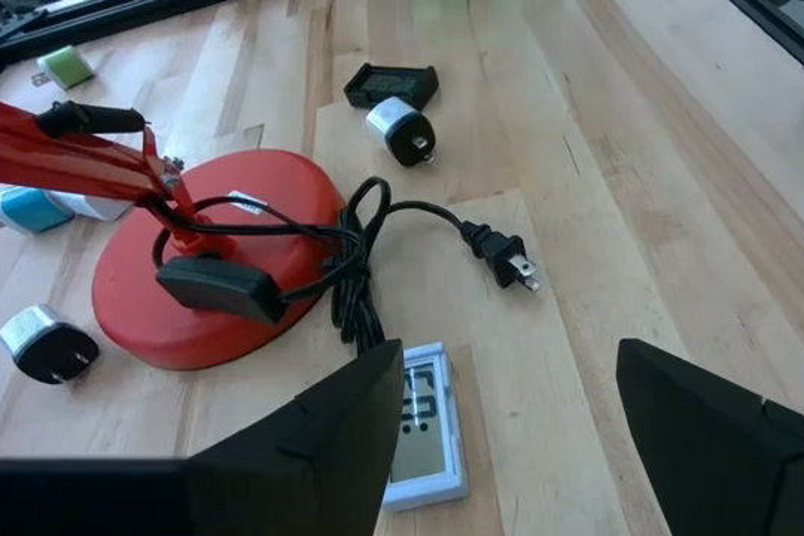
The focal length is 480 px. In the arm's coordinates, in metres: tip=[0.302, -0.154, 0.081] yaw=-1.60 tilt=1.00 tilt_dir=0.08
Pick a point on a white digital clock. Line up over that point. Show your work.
White digital clock: at (428, 469)
Going straight down, the gripper lands at: (542, 470)
Offset right in the image: about -0.042 m
Offset up in the image: about -0.001 m
Image right, in the arm's axes = (cos(yaw), sin(yaw)) = (cos(-1.60), sin(-1.60)) = (-0.029, -1.000)
Image up, in the arm's axes = (-sin(yaw), cos(yaw)) = (1.000, -0.029)
Move = offset right * image right + offset up * image up = -0.042 * (-0.029, -1.000) + (-0.001) * (1.000, -0.029) = (0.000, 0.042) m
Target = tip + move = (0.302, -0.154) + (0.000, 0.042) = (0.302, -0.112) m
Length of the move = sqrt(0.000^2 + 0.042^2) = 0.042 m
Lined up already (within 0.02 m)? 0.042 >= 0.02, so no
